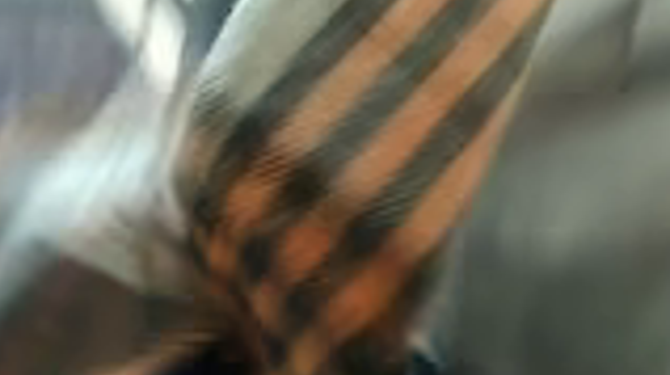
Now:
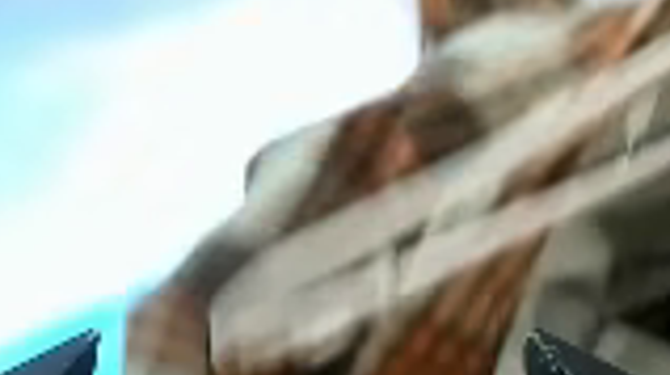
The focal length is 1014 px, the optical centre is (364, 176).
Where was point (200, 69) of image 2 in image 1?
out of view
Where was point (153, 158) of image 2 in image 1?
out of view
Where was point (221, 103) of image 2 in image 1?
out of view
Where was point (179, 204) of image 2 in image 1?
out of view
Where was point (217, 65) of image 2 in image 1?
out of view
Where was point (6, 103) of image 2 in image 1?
out of view
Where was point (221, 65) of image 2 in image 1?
out of view
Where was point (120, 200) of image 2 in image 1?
out of view
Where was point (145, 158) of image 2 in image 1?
out of view
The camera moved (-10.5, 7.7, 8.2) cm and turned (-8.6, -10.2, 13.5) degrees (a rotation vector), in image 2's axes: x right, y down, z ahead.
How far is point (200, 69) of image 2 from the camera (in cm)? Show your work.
Same point in image 1: out of view, so can't triangulate
Estimated depth ≈ 59.4 cm
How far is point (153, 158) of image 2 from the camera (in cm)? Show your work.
Same point in image 1: out of view, so can't triangulate
Estimated depth ≈ 55.3 cm
